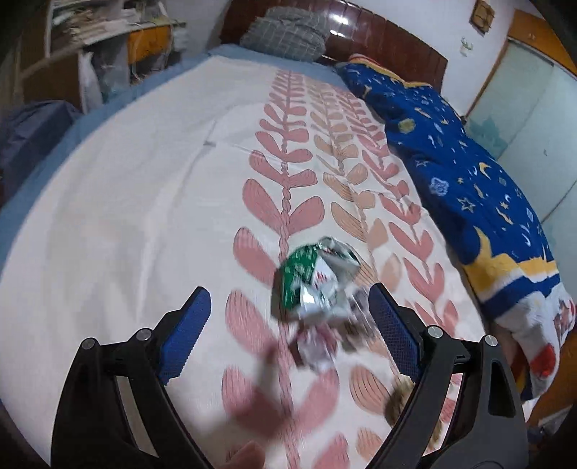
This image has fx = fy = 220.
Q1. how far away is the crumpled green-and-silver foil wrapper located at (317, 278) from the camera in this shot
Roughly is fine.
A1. 20cm

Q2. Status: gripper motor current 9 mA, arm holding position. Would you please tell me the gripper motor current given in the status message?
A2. The gripper motor current is 9 mA.

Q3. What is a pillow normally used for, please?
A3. Resting the head while sleeping

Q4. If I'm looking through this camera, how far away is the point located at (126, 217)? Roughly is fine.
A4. 19cm

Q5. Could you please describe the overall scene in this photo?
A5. The photo shows a bed covered with a pale sheet that has a pink and beige leaf pattern, with a dark wooden headboard at the far end. A few crumpled, shiny wrappers lie on the sheet in front of two black gripper fingers. A blue patterned cloth lies along the right side of the bed.

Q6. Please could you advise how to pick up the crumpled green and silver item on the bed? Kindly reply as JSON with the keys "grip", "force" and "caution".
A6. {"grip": "pinch the crumpled item between both fingers", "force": "light", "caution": "avoid catching the sheet underneath"}

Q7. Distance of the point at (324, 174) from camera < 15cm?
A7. nope

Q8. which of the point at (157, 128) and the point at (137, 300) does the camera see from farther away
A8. the point at (157, 128)

